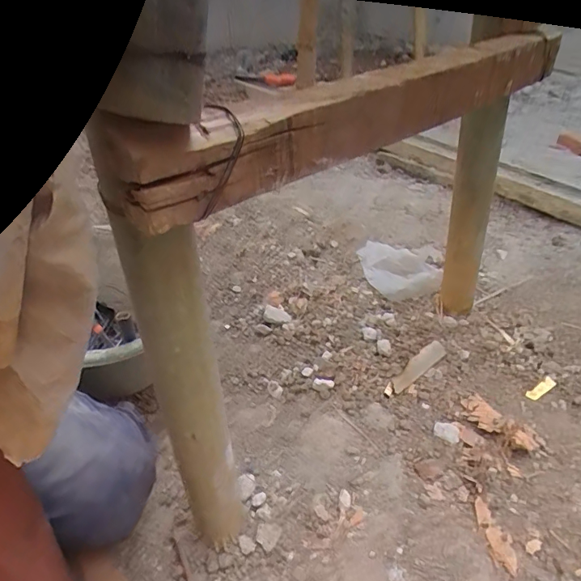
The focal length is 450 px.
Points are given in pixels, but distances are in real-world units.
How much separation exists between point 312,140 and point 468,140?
37.5cm

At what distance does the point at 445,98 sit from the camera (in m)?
0.511

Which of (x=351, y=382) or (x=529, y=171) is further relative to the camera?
(x=529, y=171)

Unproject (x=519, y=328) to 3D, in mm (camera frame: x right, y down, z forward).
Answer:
(389, 64, 768)

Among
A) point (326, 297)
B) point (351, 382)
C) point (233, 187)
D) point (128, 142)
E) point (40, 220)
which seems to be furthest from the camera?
point (326, 297)

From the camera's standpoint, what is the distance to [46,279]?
0.766ft

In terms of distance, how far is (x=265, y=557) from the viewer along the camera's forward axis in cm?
50.2

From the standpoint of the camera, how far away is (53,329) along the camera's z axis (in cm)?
25.3

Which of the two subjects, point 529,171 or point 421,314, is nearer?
point 421,314

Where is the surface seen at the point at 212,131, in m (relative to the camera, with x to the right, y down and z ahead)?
(-0.047, -0.095, 0.272)

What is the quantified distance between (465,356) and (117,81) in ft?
2.143

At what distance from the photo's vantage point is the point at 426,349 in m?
0.730

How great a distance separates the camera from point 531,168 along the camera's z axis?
1.104 meters

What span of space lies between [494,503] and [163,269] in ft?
1.583

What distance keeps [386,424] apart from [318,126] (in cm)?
44.6

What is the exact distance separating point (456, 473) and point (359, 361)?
21.6 cm

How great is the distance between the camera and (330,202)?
1.101 metres

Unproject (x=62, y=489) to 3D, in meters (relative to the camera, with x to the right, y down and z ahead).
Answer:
(-0.198, 0.173, 0.394)

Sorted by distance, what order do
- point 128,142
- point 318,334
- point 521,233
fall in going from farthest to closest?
point 521,233 > point 318,334 > point 128,142

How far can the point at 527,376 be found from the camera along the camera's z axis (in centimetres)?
69.0

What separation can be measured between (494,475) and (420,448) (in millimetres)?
92

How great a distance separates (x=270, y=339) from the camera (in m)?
0.754
